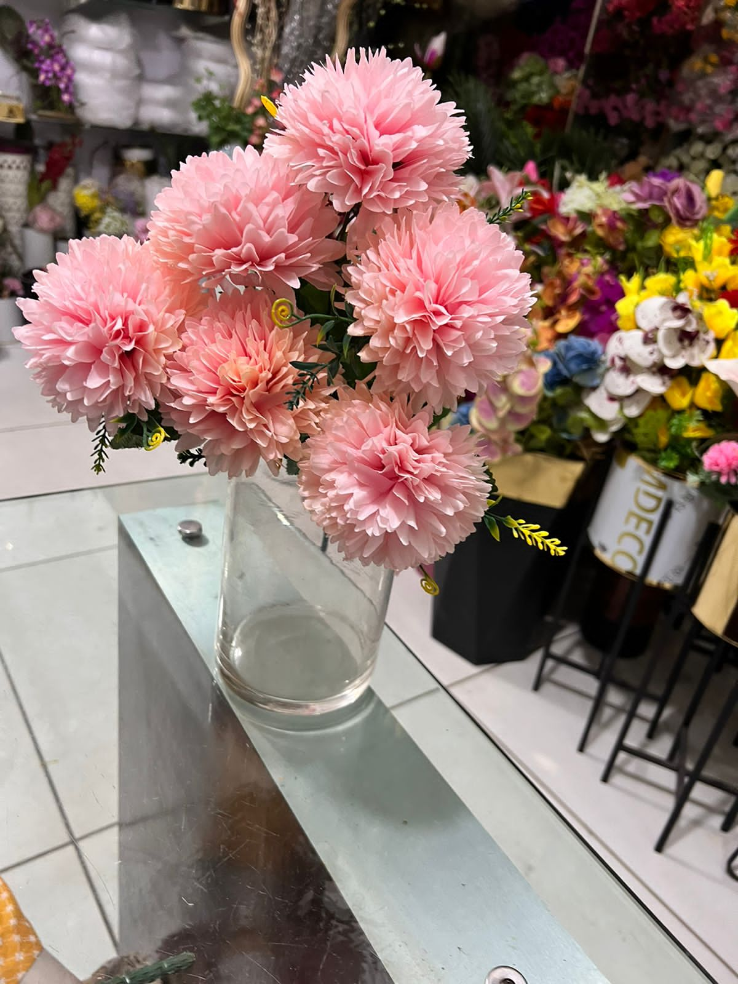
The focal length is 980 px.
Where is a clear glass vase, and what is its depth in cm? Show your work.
Position in the image: (293, 605)
Edges: (255, 475), (324, 711)
Size in the image = √((324 − 255)² + (711 − 475)²) = 246 px
Real size ≈ 16.9 cm
Depth = focal length × real size / size in the image = 980 × 16.9 / 246 = 67.3 cm
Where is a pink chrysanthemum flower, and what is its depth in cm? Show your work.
Position in the image: (441, 305)
Edges: (435, 409), (445, 205)
Size in the image = √((445 − 435)² + (409 − 205)²) = 204 px
Real size ≈ 10.7 cm
Depth = focal length × real size / size in the image = 980 × 10.7 / 204 = 51.4 cm
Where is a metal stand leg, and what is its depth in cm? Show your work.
Position in the image: (624, 625)
Edges: (579, 751), (669, 499)
Size in the image = √((669 − 579)² + (751 − 499)²) = 268 px
Real size ≈ 30.9 cm
Depth = focal length × real size / size in the image = 980 × 30.9 / 268 = 113.0 cm
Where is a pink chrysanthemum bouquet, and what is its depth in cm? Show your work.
Position in the image: (307, 314)
Edges: (27, 345), (527, 290)
Size in the image = √((527 − 27)² + (345 − 290)²) = 503 px
Real size ≈ 27.0 cm
Depth = focal length × real size / size in the image = 980 × 27.0 / 503 = 52.6 cm
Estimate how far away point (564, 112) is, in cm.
163.4
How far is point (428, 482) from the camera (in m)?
0.520
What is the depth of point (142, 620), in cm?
79.1
